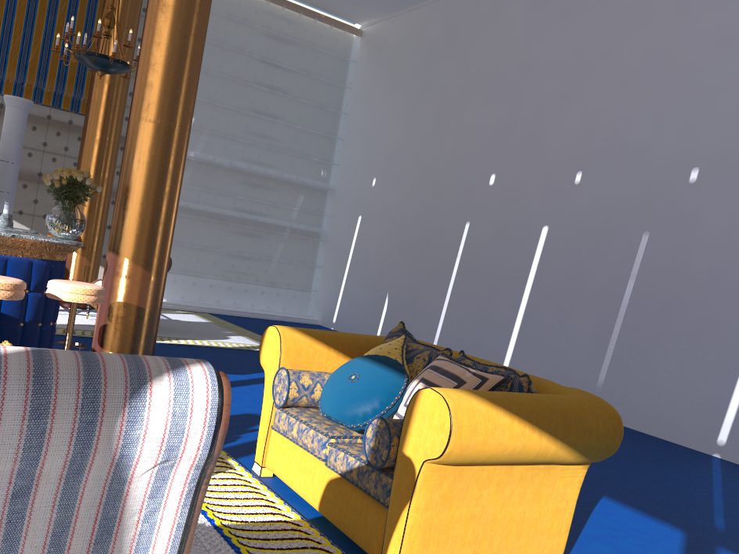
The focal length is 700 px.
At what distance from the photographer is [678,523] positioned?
14.0 feet

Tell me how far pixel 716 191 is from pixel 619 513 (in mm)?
4105

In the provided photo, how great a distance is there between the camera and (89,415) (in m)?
1.28

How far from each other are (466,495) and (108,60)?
7060 millimetres

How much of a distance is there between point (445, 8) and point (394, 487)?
10.1 meters

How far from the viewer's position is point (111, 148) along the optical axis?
9.73 m

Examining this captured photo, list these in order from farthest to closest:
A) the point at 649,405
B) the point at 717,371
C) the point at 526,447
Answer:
the point at 649,405, the point at 717,371, the point at 526,447

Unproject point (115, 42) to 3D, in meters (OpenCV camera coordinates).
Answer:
(-2.83, -2.62, 7.82)

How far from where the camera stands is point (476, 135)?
33.6ft

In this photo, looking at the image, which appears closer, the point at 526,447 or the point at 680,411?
the point at 526,447

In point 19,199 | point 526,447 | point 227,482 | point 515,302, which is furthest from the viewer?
point 19,199

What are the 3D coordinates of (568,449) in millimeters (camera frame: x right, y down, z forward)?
(821, 712, 2857)

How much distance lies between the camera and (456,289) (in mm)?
10177

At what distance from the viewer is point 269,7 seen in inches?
491

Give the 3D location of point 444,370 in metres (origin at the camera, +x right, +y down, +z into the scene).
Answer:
(0.35, 0.44, 3.28)

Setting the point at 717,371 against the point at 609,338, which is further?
the point at 609,338

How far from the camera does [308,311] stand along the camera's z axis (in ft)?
44.4

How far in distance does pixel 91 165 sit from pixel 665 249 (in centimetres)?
743

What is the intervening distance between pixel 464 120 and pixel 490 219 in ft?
5.77

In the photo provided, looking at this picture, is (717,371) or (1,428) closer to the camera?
(1,428)

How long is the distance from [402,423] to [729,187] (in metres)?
5.52

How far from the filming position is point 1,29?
1029cm

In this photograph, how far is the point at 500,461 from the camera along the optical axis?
2.73 meters
